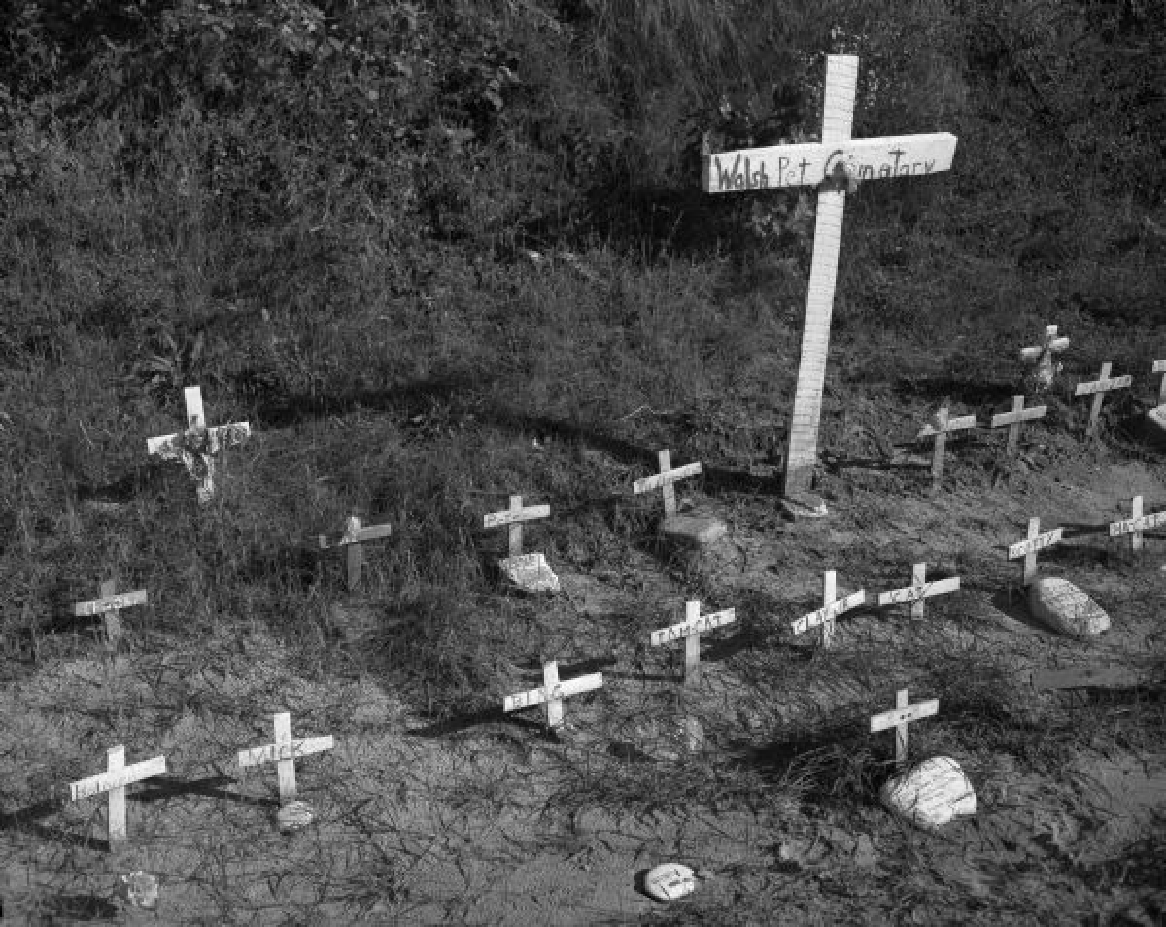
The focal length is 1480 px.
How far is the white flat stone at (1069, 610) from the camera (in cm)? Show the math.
Endpoints: (1030, 582), (1107, 631)
True span ≈ 34.8 cm
Apparent span = √((1107 − 1030)² + (631 − 582)²) = 91 px
Distance = focal length × true span ÷ apparent span = 1480 × 34.8 ÷ 91 = 566.0 cm
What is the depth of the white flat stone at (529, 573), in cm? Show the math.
Endpoints: (501, 573), (555, 573)
True span ≈ 20.4 cm
Apparent span = 555 − 501 = 54 px
Distance = focal length × true span ÷ apparent span = 1480 × 20.4 ÷ 54 = 559.1 cm
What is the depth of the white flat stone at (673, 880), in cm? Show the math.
Endpoints: (643, 882), (697, 882)
True span ≈ 15.8 cm
Apparent span = 697 − 643 = 54 px
Distance = focal length × true span ÷ apparent span = 1480 × 15.8 ÷ 54 = 433.0 cm
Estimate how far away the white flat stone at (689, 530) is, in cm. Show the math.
Endpoints: (659, 529), (727, 532)
True span ≈ 27.0 cm
Apparent span = √((727 − 659)² + (532 − 529)²) = 68 px
Distance = focal length × true span ÷ apparent span = 1480 × 27.0 ÷ 68 = 587.6 cm
